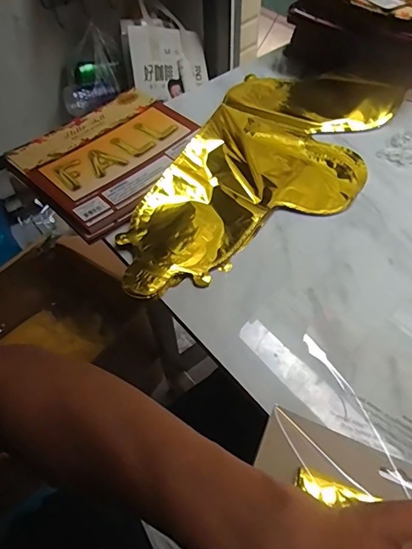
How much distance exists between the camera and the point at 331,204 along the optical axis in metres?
0.450

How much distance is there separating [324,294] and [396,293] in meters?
0.067

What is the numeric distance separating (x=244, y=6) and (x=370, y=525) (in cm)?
113.7

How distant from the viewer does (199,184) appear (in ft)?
1.512

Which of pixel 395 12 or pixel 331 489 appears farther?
pixel 395 12

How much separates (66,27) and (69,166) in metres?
0.631

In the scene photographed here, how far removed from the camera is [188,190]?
1.492ft

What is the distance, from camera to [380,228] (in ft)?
1.423

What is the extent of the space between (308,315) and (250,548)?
20.0 cm

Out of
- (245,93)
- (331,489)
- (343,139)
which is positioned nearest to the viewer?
(331,489)

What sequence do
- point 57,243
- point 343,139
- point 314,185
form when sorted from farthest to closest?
point 57,243 > point 343,139 > point 314,185

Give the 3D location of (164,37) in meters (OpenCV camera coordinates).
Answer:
(-0.092, -0.527, 0.930)

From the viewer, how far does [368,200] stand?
0.455m

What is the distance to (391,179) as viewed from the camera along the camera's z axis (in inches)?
18.70

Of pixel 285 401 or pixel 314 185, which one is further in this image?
pixel 314 185

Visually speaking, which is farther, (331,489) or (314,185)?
(314,185)

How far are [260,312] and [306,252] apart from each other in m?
0.085

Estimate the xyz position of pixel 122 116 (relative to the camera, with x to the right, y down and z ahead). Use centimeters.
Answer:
(-10.6, -20.0, 53.1)

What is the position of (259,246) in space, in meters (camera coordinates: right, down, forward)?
(0.053, -0.028, 0.418)

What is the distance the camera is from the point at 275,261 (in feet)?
1.335

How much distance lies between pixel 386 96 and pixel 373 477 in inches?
18.02

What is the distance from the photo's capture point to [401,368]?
34.1 cm

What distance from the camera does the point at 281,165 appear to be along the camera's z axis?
0.480m
